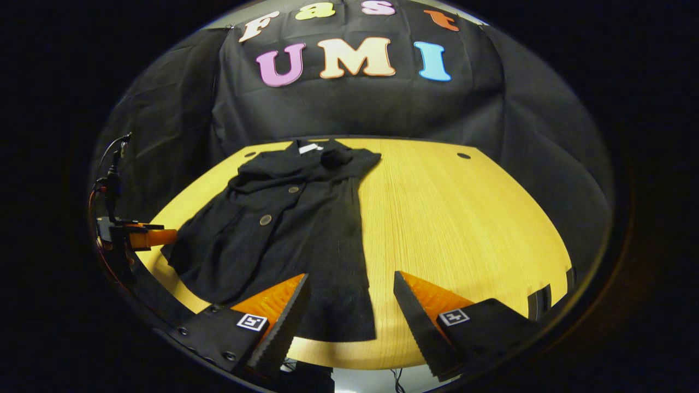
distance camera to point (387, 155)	0.496 m
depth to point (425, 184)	0.360 m
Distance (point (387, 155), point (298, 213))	0.351 m
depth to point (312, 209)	0.295 m
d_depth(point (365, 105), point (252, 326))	0.668 m
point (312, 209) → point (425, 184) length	0.244 m
